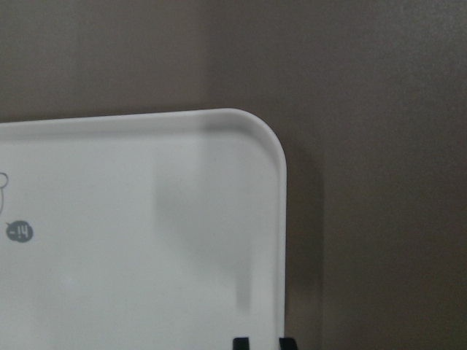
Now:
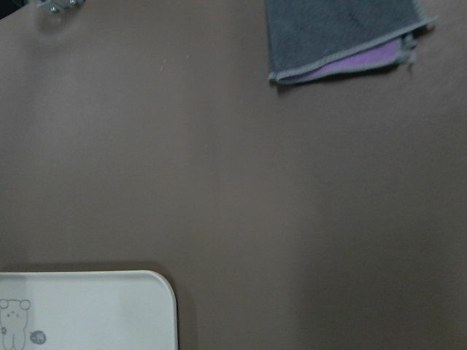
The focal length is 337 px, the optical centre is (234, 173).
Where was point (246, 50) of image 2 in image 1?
out of view
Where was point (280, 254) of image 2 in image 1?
out of view
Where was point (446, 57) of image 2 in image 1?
out of view
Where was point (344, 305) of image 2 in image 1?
out of view
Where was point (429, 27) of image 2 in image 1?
out of view
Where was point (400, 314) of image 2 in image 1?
out of view
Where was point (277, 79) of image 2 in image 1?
out of view
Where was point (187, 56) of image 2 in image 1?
out of view
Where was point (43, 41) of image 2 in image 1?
out of view
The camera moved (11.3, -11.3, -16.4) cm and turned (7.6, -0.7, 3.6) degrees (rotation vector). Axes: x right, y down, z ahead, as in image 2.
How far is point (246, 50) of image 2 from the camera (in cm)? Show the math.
In image 1: out of view, so can't triangulate
Estimated depth ≈ 35.9 cm
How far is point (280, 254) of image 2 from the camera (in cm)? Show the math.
In image 1: out of view, so can't triangulate
Estimated depth ≈ 31.6 cm
